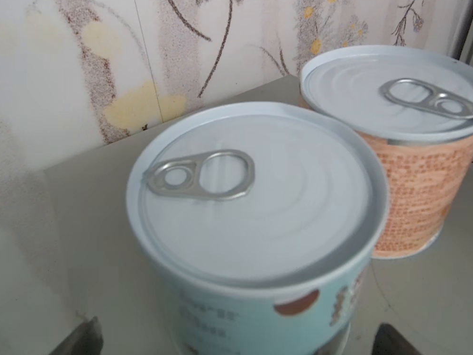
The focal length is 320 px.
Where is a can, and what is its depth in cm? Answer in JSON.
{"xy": [415, 100], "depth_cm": 12.3}
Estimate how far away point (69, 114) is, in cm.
30.9
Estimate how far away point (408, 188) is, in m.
0.116
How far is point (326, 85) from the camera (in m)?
0.134
